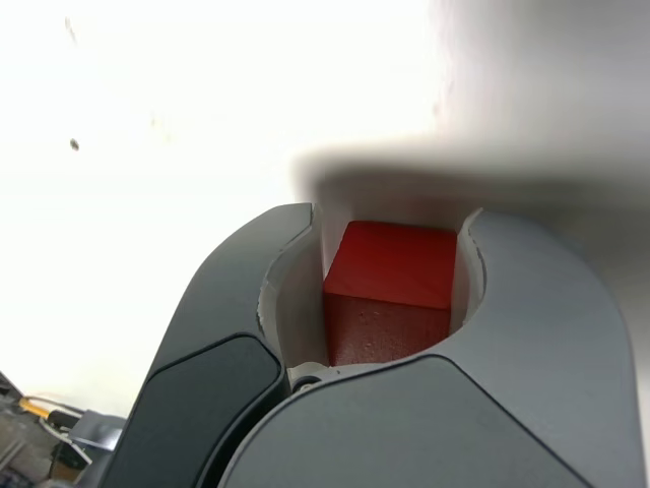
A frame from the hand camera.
**Question:** Which sits in front relative to the camera, the red cube at (391, 288) or the point at (372, 198)?
**Answer:** red cube at (391, 288)

**Question:** If you measured from the camera, would the point at (122, 169) or the point at (444, 265) be closer?
**Answer:** point at (444, 265)

**Question:** how much further is the point at (18, 428) than the point at (181, 253) from the cam
(Unit: centimeters)
**Answer:** 278.4

**Question:** Distance of the point at (417, 254) from the lens? (Unit: centimeters)
**Answer:** 12.9

